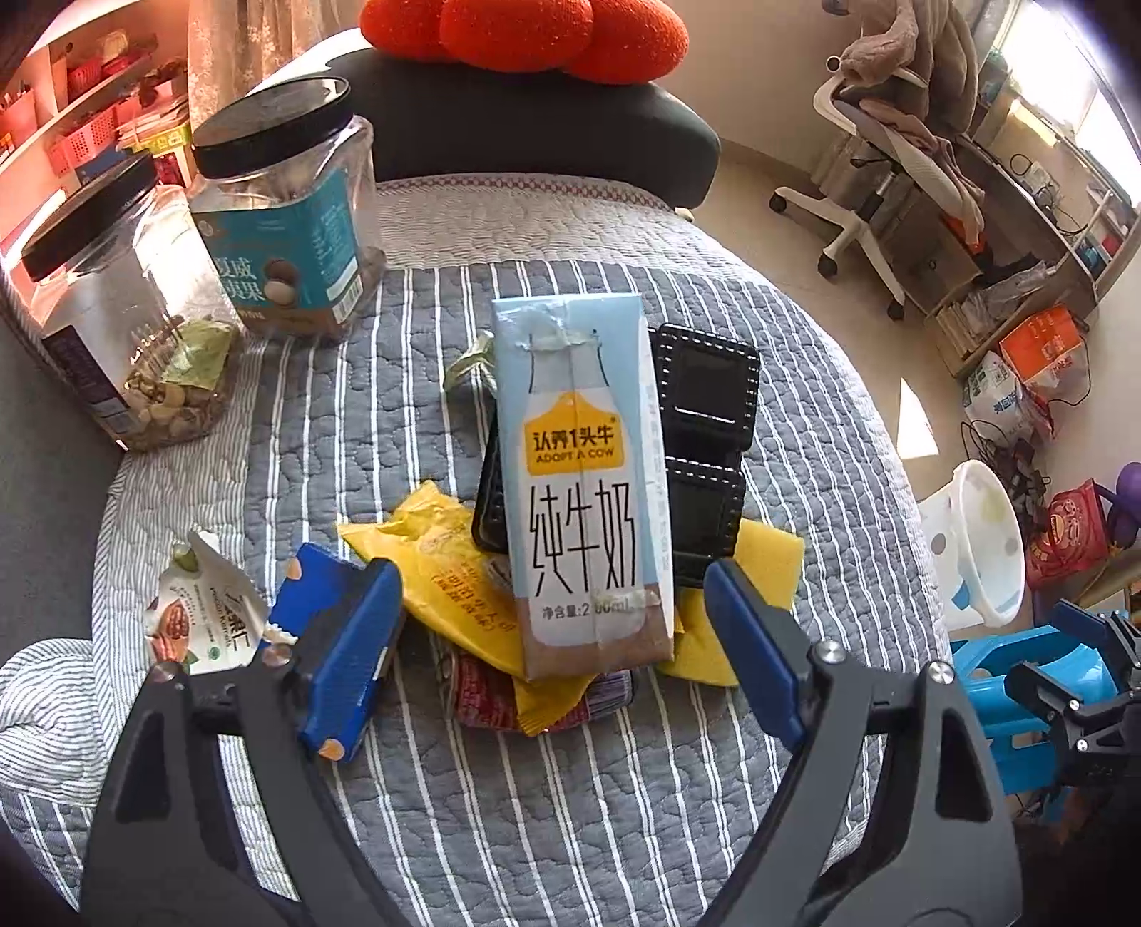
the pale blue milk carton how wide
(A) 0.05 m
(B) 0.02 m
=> A
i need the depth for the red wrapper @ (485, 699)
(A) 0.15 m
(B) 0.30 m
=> A
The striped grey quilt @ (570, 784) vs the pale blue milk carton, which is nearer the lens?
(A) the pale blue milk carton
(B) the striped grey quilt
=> A
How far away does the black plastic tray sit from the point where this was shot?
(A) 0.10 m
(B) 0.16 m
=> B
